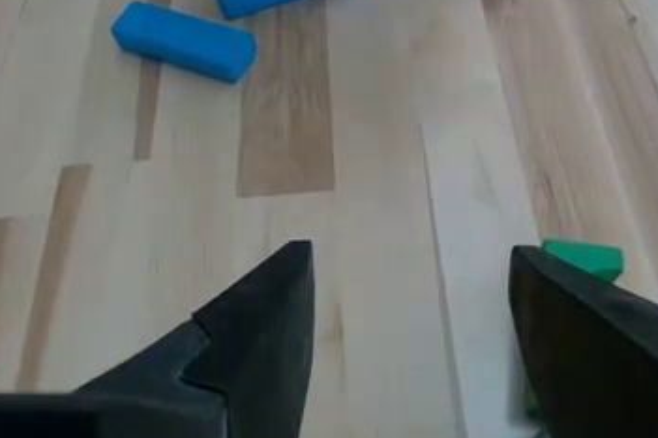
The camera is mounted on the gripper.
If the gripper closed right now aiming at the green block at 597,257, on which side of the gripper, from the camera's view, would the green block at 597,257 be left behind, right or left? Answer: Right.
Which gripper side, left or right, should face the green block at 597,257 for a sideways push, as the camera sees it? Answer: Right.
